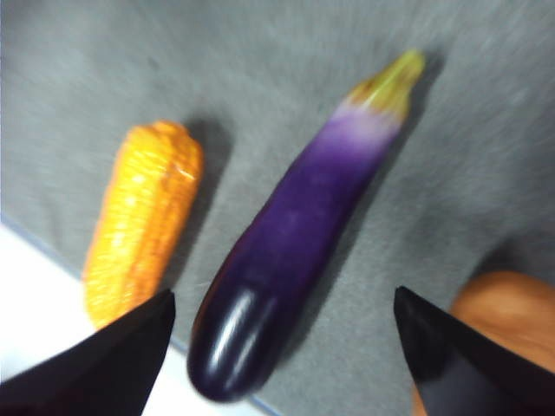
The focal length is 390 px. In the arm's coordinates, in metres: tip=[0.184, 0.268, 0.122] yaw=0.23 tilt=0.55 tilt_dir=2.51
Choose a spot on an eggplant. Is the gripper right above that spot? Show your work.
Eggplant: pixel (299, 233)
Going straight down, the gripper lands at: (351, 267)
Gap right in the image ≈ -0.016 m
Gap up in the image ≈ 0.019 m
Image right, in the arm's axes = (cos(yaw), sin(yaw)) = (cos(0.23), sin(0.23)) = (0.974, 0.228)
Image up, in the arm's axes = (-sin(yaw), cos(yaw)) = (-0.228, 0.974)
Move = gap right × image right + gap up × image up = -0.016 × (0.974, 0.228) + 0.019 × (-0.228, 0.974) = (-0.020, 0.015) m
Target = tip + move = (0.184, 0.268) + (-0.020, 0.015) = (0.164, 0.283) m
Distance to move = √((-0.020)² + 0.015²) = 0.025 m
Lined up (within 0.02 m)? 0.025 ≥ 0.02, so no
